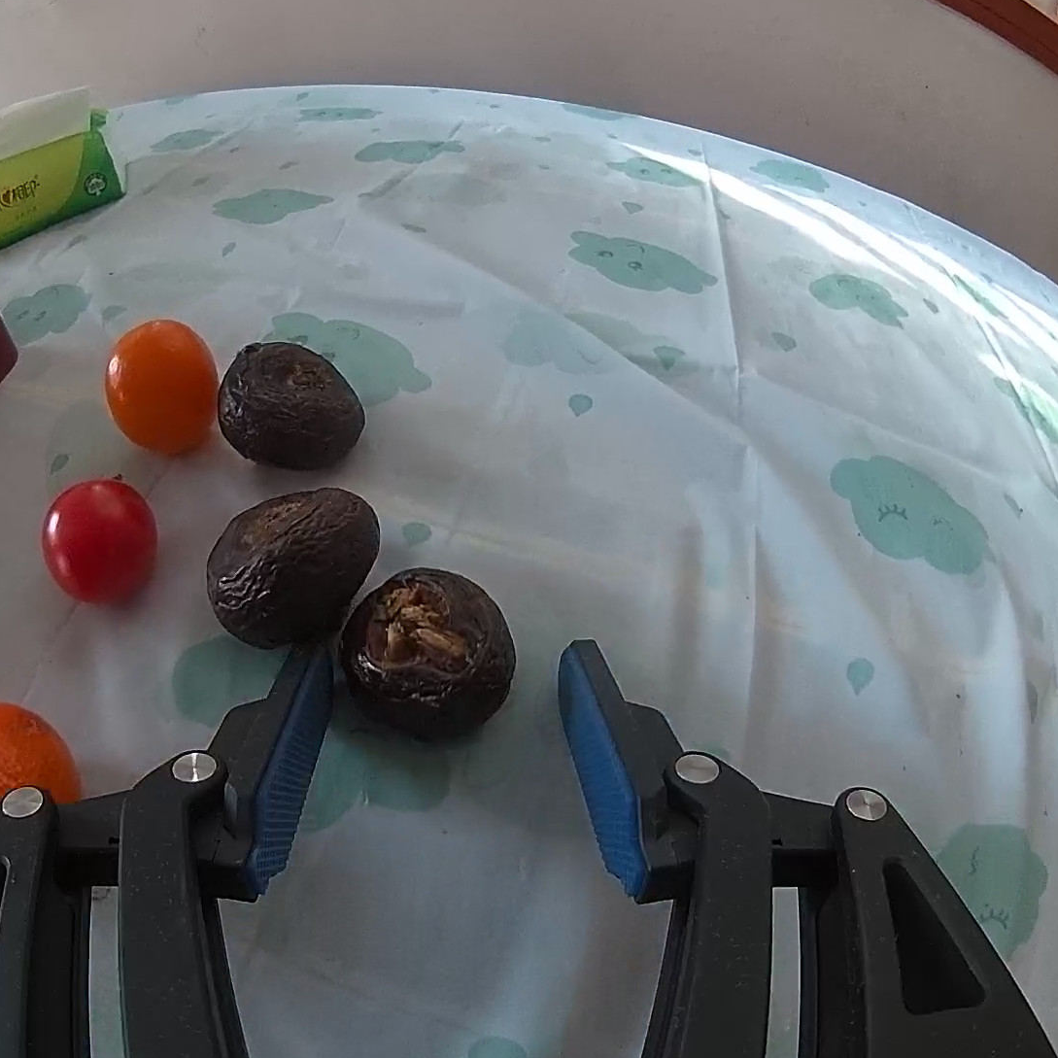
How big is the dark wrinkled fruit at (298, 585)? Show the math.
True span ≈ 3.0 cm
Edges: (282, 496), (308, 640)
Span in pixels = √((308 − 282)² + (640 − 496)²) = 146 px
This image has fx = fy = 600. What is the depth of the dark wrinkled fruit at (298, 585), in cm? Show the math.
Depth = focal length × true span / span in pixels = 600 × 3.0 / 146 = 12.3 cm
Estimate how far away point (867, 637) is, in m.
0.125
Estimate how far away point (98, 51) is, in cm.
65.7
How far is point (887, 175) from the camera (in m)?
0.468
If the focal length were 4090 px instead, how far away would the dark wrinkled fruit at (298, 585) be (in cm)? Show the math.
Depth = focal length × true span / span in pixels = 4090 × 3.0 / 146 = 84.0 cm
